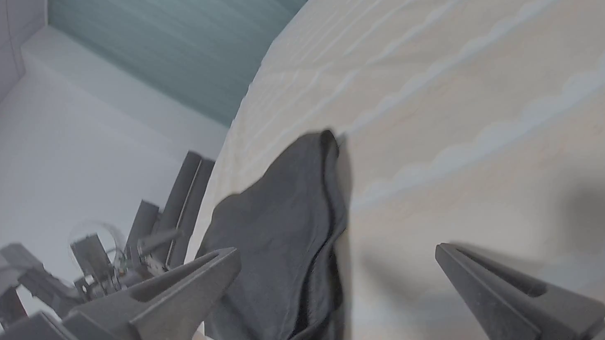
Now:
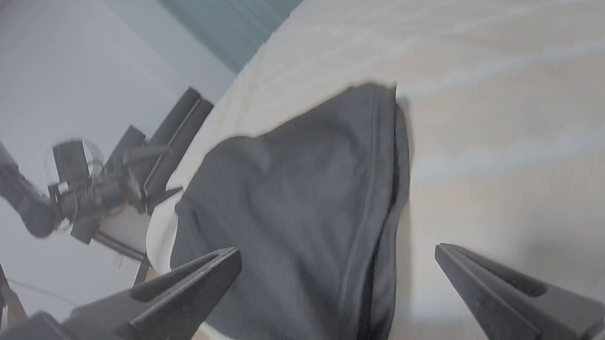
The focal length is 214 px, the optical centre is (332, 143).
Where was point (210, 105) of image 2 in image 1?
[211, 164]
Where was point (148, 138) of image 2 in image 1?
[161, 208]
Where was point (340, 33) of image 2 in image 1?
[299, 78]
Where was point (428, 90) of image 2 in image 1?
[365, 121]
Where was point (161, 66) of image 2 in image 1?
[157, 138]
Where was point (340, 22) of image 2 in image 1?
[299, 65]
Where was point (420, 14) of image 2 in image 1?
[357, 43]
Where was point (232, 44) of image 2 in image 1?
[218, 101]
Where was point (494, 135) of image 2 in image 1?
[417, 151]
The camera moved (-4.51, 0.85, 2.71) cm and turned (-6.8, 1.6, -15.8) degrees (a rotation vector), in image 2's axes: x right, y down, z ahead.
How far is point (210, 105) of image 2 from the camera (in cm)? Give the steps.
Match in image 1: (211, 164)
Lens distortion: too large to triangulate
Depth ≈ 196.5 cm
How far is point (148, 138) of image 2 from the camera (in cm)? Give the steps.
Match in image 1: (161, 208)
Lens distortion: too large to triangulate
Depth ≈ 175.5 cm
